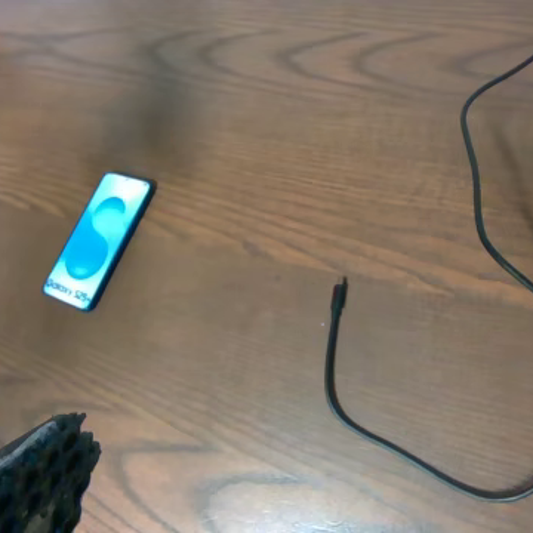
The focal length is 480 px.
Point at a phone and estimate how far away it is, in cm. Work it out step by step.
Position in the image: (123, 194)
Edges: (66, 303), (131, 176)
Size in the image = √((131 − 66)² + (303 − 176)²) = 143 px
True size ≈ 15.6 cm
Depth = focal length × true size / size in the image = 480 × 15.6 / 143 = 52.4 cm
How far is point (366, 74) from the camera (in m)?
0.520
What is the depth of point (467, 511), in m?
0.352
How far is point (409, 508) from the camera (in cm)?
36.3
